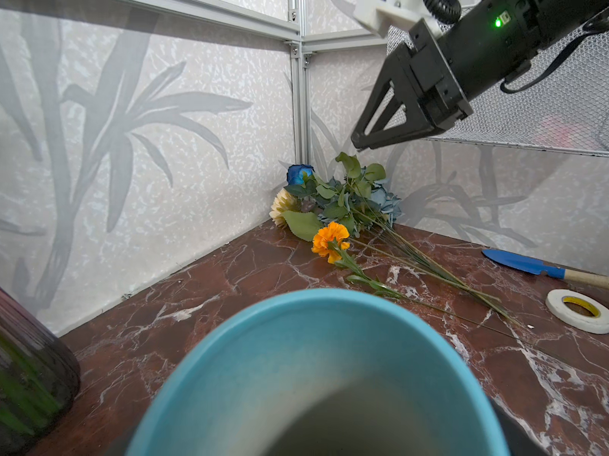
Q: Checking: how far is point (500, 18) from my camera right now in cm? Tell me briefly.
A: Measured from the camera, point (500, 18) is 16.9cm away.
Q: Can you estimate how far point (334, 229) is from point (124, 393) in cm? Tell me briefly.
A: The real-world distance between point (124, 393) and point (334, 229) is approximately 34.4cm.
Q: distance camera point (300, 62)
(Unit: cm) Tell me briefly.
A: Point (300, 62) appears at a camera distance of 63.1cm.
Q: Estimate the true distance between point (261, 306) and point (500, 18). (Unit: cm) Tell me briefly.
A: Straight-line distance, point (261, 306) to point (500, 18): 23.9cm.
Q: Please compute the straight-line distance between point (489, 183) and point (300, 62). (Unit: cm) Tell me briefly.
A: Point (300, 62) lies at a distance from point (489, 183) of about 50.9cm.
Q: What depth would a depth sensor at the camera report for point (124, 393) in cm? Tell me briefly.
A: The camera is separated from point (124, 393) by 29.2cm.
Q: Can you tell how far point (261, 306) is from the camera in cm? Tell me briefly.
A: Point (261, 306) appears at a camera distance of 8.1cm.
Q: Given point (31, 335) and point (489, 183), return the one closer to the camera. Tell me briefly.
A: Between point (31, 335) and point (489, 183), the one more in the foreground is point (31, 335).
